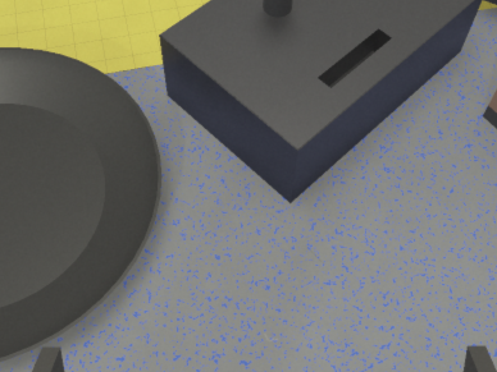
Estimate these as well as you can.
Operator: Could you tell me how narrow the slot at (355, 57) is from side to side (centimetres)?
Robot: 0.9
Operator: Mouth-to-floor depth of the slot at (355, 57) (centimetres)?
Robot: 1.7
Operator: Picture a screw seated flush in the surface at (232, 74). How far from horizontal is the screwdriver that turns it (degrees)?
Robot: 90
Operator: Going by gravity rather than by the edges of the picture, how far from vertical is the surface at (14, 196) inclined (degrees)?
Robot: 90
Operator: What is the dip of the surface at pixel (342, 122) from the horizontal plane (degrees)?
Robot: 89
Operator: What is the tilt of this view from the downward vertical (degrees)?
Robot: 30
